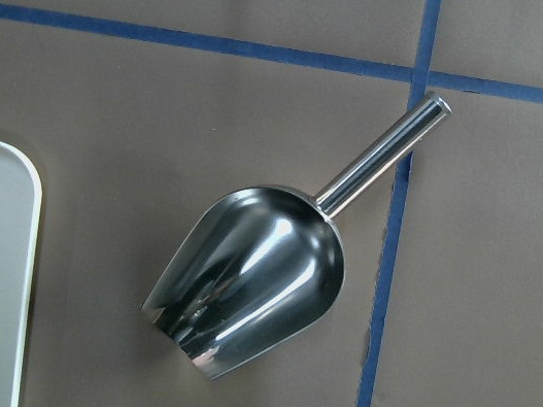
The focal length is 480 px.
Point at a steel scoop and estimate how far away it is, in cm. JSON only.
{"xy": [257, 271], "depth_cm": 30.5}
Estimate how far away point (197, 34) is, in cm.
32.3
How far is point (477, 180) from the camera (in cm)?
33.1
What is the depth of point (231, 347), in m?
0.318
